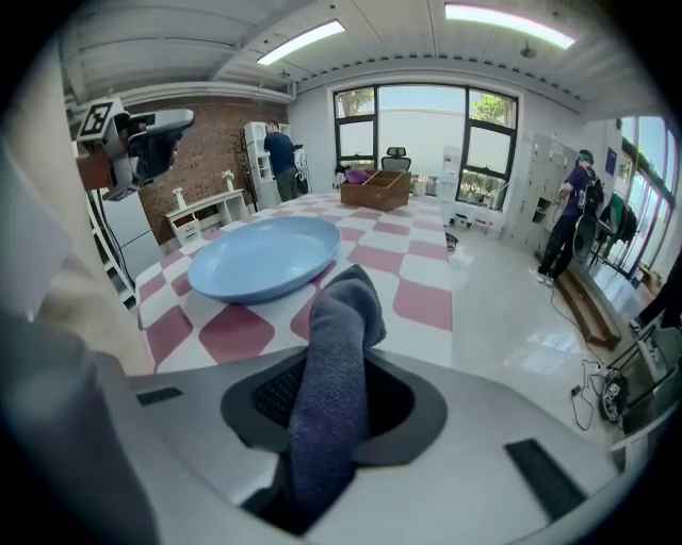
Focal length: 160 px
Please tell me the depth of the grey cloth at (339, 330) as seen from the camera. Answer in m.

The camera is 0.067 m from the grey cloth at (339, 330).

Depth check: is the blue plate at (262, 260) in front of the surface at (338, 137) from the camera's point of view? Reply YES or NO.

YES.

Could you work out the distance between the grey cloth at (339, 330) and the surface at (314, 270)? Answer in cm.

approx 13.5 cm

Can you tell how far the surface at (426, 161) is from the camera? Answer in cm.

About 257.1 cm.

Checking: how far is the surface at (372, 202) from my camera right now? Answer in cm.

Approximately 47.9 cm.

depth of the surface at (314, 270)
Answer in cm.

Looks like 19.6 cm.

